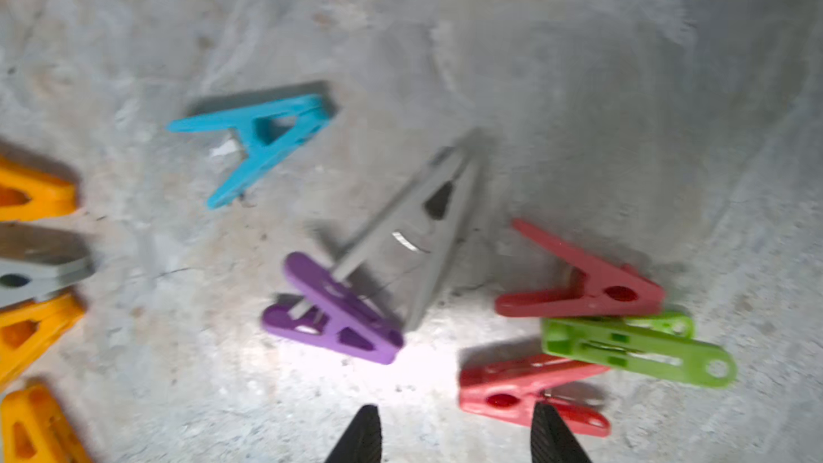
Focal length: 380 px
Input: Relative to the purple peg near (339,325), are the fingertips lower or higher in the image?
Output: In the image, the fingertips appear lower than the purple peg near (339,325).
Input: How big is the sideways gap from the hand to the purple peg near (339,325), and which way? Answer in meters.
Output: Estimate: 0.04 m to the left.
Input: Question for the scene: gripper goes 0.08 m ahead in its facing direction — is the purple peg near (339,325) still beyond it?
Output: no
